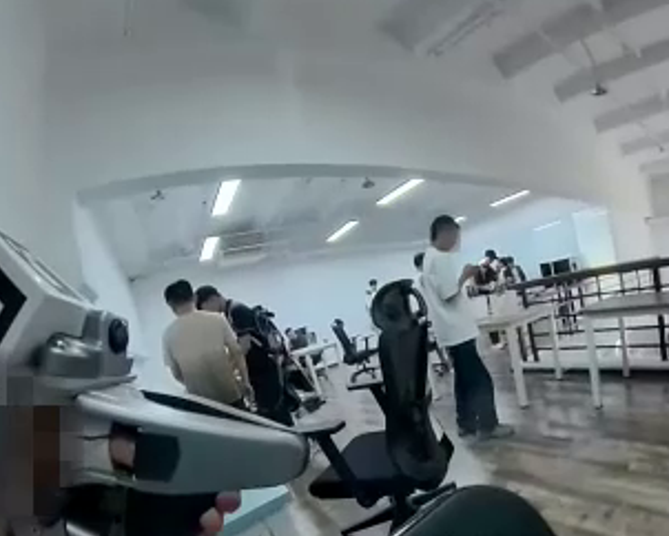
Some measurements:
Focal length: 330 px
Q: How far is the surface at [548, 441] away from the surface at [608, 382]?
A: 108 cm
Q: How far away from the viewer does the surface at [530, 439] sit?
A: 165 cm
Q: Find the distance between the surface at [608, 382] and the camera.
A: 200 cm
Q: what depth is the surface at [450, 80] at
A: 333 cm
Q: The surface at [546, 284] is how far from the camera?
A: 282 cm
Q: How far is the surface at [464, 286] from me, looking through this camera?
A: 203 cm
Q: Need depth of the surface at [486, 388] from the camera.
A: 188 cm
